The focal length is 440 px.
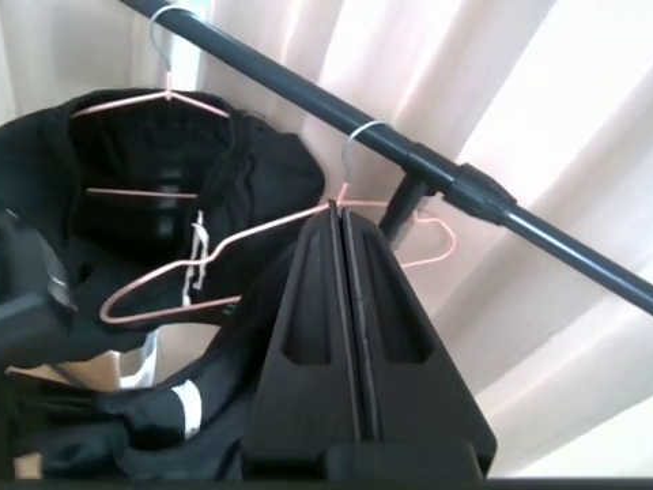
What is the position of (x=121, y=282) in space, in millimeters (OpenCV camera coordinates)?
(-249, 46, 524)

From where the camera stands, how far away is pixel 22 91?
2.813ft

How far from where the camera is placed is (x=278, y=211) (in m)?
0.591

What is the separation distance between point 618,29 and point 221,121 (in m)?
0.415

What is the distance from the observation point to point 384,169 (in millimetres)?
610

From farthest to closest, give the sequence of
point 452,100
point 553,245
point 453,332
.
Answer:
point 453,332
point 452,100
point 553,245

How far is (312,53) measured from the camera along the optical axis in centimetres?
57.0

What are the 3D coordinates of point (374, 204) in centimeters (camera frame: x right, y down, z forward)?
(7.0, -5.8, 64.9)

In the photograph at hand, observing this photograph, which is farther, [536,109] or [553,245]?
[536,109]

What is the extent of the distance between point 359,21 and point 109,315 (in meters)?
0.493

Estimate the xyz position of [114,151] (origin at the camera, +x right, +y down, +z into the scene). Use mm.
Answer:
(-245, -108, 499)

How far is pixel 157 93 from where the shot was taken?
0.453 metres

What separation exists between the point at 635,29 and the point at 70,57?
0.819 meters

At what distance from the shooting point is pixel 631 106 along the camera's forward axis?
488mm

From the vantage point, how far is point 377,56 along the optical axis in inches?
22.08

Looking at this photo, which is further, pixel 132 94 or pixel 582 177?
pixel 582 177

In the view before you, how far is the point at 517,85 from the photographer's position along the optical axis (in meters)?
0.473

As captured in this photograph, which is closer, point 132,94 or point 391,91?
point 132,94

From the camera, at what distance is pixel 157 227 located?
21.03 inches

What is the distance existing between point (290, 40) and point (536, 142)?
0.341 metres

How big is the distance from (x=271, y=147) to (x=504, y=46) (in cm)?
27.7

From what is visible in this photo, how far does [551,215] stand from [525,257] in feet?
0.218

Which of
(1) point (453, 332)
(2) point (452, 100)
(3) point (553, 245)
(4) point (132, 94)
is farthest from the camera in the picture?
(1) point (453, 332)
